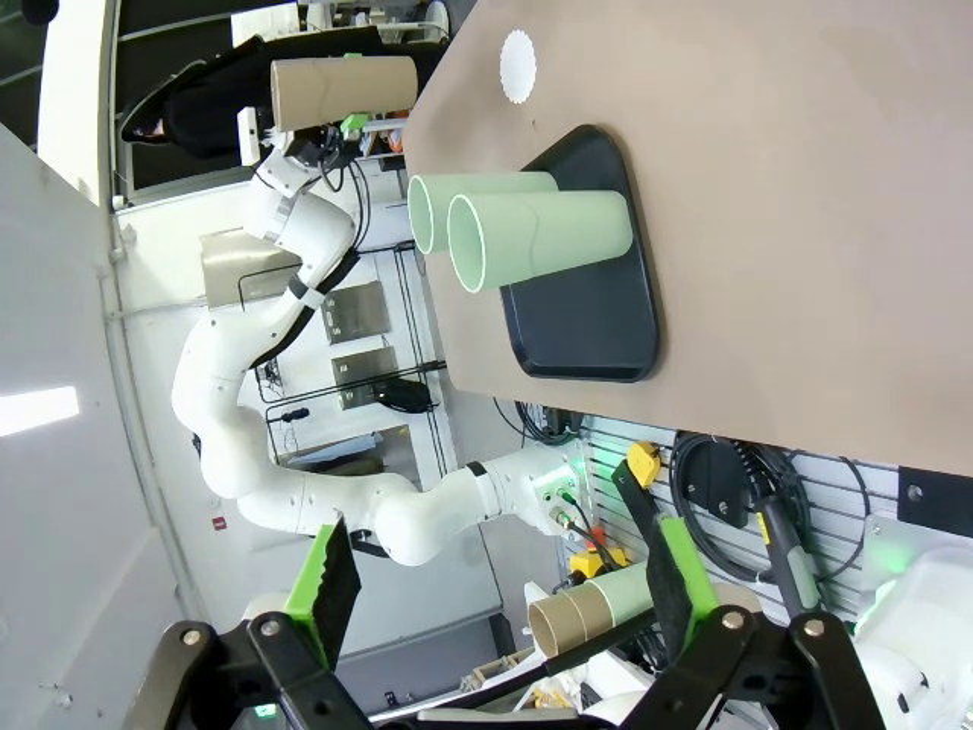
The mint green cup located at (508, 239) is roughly 2.8 in across.
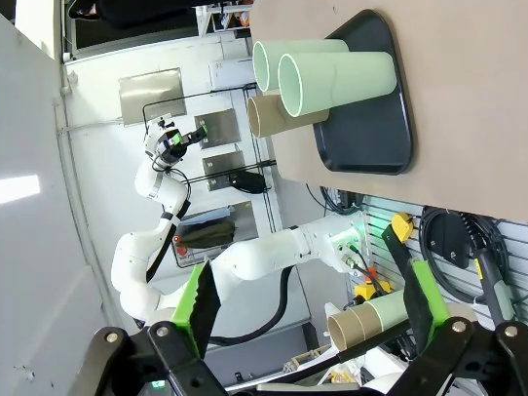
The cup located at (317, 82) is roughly 2.8 in across.
